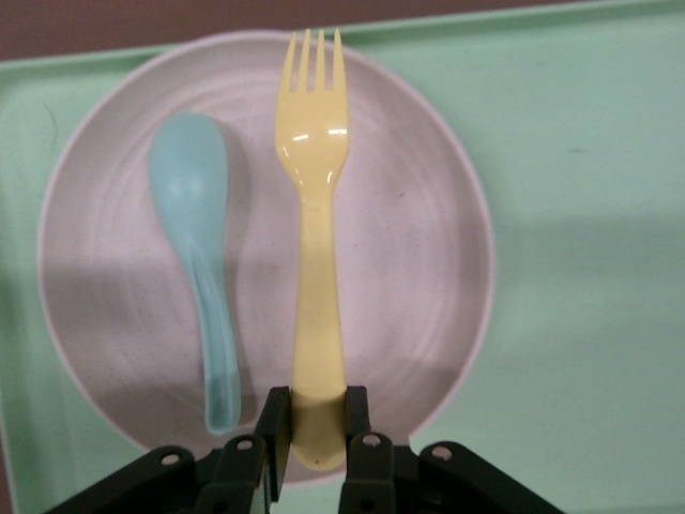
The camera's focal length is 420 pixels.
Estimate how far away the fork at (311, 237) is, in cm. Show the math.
Physical size ≈ 13.1 cm
Edges: (311, 89), (311, 468)
Size in pixels = 468 - 89 = 379 px
Depth = focal length × physical size / size in pixels = 420 × 13.1 / 379 = 14.5 cm
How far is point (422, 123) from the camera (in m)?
0.19
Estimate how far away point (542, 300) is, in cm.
20.2
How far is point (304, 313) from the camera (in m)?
0.15
